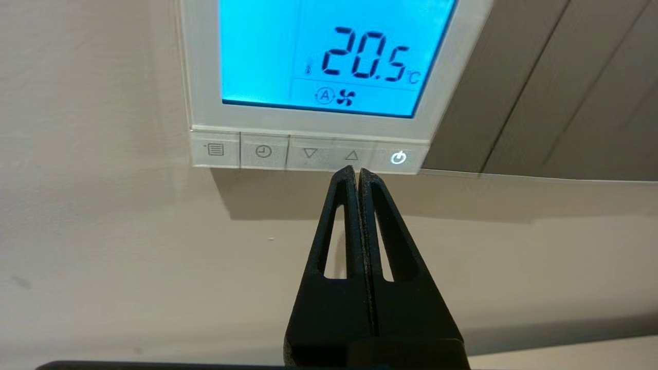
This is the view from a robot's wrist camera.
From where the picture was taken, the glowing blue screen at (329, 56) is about 4.1 inches away.
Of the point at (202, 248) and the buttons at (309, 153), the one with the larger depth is the point at (202, 248).
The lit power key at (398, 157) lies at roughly 5.2 inches from the camera.
